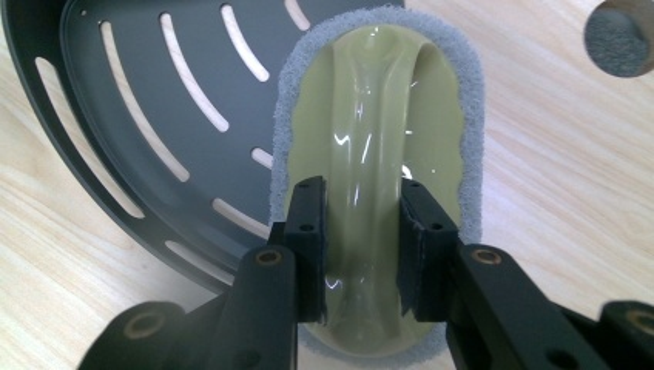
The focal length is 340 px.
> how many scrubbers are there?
just one
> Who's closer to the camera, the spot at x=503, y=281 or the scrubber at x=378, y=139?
Closer: the spot at x=503, y=281
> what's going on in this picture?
a black gripper is around the green handle of a scrubber with a grey-blue sponge pad, next to a dark slotted tray or basket on a light wood surface.
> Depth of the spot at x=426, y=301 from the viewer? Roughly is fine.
About 0.08 metres from the camera.
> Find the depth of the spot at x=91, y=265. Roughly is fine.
0.22 metres, roughly.
